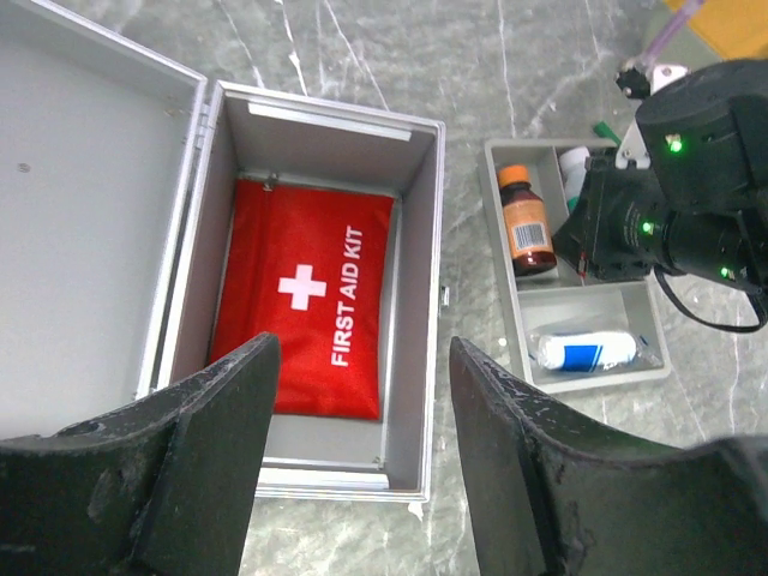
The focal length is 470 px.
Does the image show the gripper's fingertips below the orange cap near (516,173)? Yes.
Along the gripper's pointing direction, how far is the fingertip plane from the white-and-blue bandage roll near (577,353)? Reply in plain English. Looks like 14.4 cm.
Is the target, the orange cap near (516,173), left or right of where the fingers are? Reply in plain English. right
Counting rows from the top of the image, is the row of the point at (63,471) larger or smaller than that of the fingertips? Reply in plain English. The row number is larger for the point at (63,471).
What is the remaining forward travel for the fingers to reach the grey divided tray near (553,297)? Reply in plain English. Approx. 19.5 cm.
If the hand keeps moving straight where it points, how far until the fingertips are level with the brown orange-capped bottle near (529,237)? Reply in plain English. Approximately 22.2 cm.
